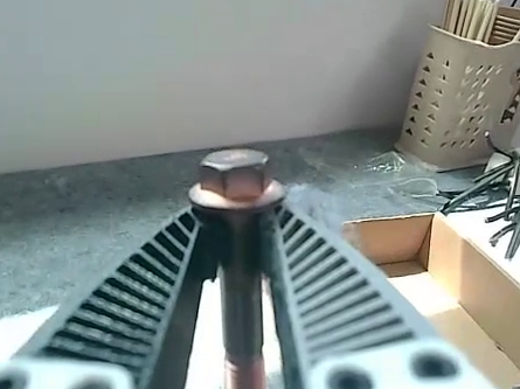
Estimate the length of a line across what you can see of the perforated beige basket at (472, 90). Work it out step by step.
True size ≈ 15.2 cm
Opposite edges: (448, 168), (487, 45)
Size in pixels = √((487 − 448)² + (168 − 45)²) = 129 px
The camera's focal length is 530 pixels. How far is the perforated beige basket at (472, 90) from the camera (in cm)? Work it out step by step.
Depth = focal length × true size / size in pixels = 530 × 15.2 / 129 = 62.4 cm
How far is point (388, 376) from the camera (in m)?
0.071
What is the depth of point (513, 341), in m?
0.365
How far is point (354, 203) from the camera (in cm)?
53.0
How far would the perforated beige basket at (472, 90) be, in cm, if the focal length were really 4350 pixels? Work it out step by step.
Depth = focal length × true size / size in pixels = 4350 × 15.2 / 129 = 512.6 cm
